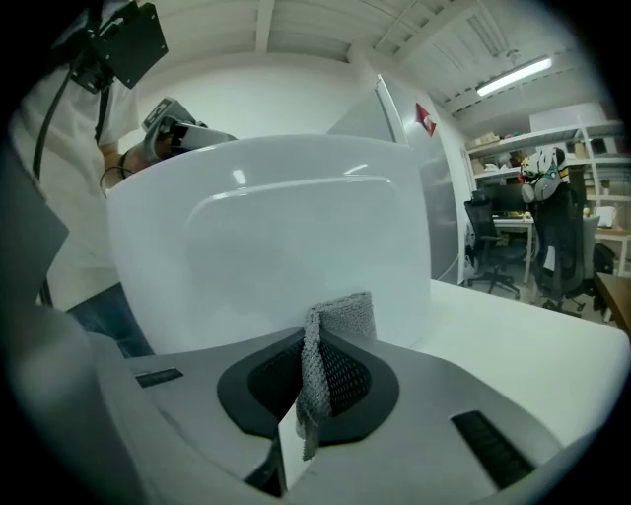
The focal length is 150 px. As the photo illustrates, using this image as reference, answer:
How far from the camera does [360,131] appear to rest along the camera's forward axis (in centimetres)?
58.4

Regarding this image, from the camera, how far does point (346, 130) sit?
0.65 metres

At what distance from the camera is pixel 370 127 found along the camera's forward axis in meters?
0.53
